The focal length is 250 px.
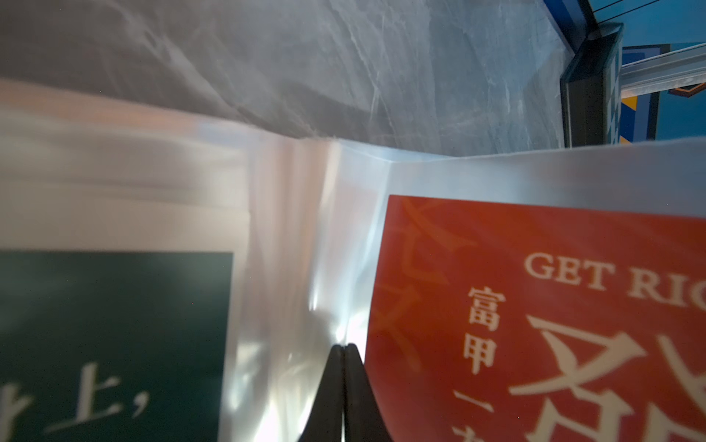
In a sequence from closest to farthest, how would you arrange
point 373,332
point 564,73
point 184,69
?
point 184,69
point 373,332
point 564,73

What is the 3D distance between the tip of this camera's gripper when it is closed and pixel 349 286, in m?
0.03

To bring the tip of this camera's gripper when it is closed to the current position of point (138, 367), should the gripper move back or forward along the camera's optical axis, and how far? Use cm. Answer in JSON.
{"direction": "back", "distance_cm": 4.2}

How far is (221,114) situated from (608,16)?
52.0 centimetres

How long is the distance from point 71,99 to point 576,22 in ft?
1.67

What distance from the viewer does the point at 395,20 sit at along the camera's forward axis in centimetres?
12.3

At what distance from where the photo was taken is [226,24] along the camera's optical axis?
7.7cm

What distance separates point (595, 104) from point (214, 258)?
43.0 centimetres

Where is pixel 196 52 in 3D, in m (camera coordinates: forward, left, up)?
(0.073, 0.044, 0.046)

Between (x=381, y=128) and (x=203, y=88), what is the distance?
77mm

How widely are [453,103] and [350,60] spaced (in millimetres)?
86

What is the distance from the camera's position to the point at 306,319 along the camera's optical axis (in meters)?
0.09

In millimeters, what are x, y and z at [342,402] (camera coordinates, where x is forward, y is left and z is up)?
(67, 1, -47)

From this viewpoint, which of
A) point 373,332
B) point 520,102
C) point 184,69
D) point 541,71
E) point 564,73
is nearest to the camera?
point 184,69

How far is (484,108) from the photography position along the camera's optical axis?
18.7 centimetres

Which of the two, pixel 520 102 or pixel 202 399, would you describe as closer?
pixel 202 399

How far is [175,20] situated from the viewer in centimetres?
6.9

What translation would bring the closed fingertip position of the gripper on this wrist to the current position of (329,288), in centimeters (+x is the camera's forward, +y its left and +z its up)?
(0.3, 0.6, 2.4)

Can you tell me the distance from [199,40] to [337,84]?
51mm

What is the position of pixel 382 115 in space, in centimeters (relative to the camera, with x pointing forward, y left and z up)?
(12.1, -1.8, 4.7)

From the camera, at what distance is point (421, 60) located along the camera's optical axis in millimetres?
137

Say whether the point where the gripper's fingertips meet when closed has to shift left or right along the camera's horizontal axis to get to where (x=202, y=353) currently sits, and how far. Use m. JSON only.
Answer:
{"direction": "left", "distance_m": 0.035}

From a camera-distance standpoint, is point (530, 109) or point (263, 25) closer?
point (263, 25)

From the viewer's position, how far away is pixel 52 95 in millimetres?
56

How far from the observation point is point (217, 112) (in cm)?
7.7

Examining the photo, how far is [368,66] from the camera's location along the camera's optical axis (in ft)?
0.37

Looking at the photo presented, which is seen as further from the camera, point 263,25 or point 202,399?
point 263,25
